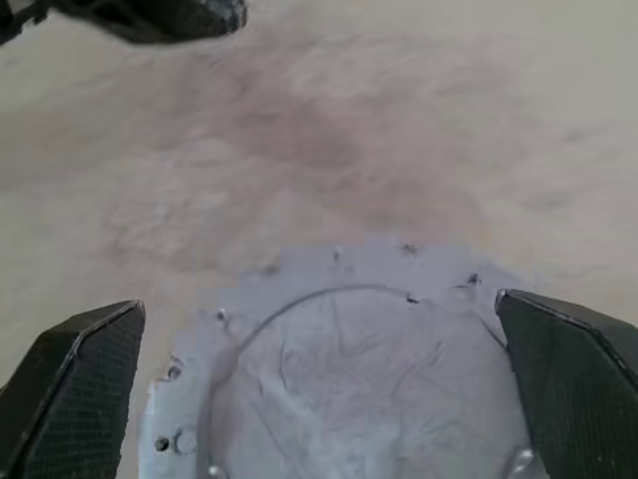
Checking: how far is the lid at 360,438 from my camera right now (inches)? approximately 3.8 in
the spot at 352,267 or the spot at 481,185 nearer to camera the spot at 352,267
From the camera's point of view, is the spot at 156,140 more than 22 in away? Return a boolean. false
What's the depth to the spot at 570,355 (inches)? approximately 3.1 in
Say the depth of the spot at 313,199. In inches, please. approximately 7.8 in
